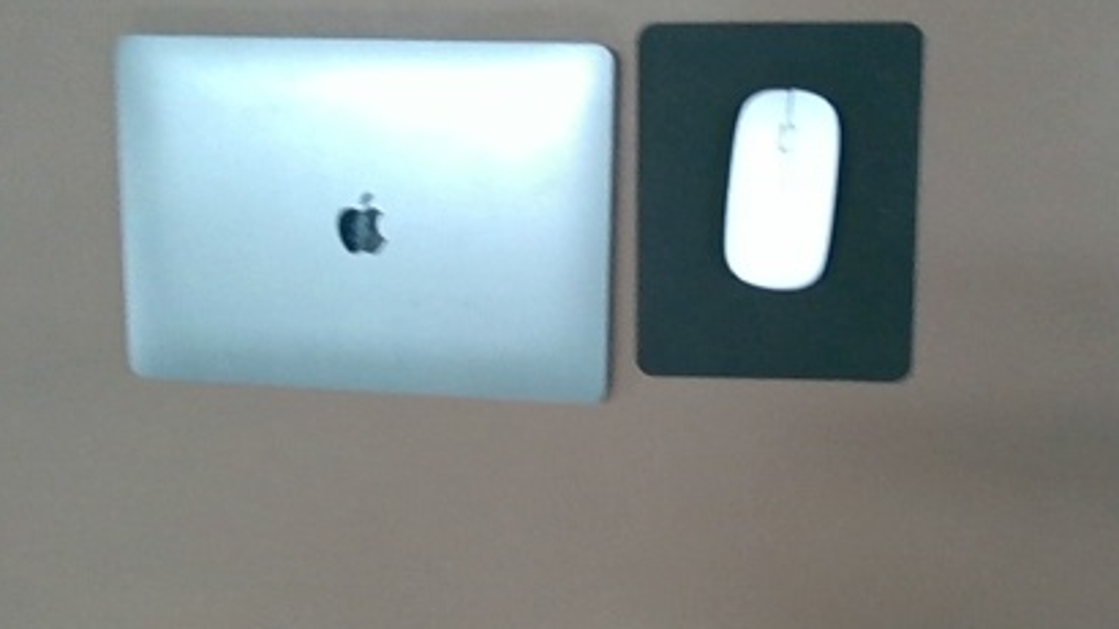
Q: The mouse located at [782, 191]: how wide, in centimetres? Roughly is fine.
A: 6 cm
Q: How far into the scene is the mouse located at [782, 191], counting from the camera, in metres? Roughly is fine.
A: 0.60 m
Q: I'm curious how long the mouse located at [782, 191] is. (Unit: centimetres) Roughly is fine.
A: 12 cm
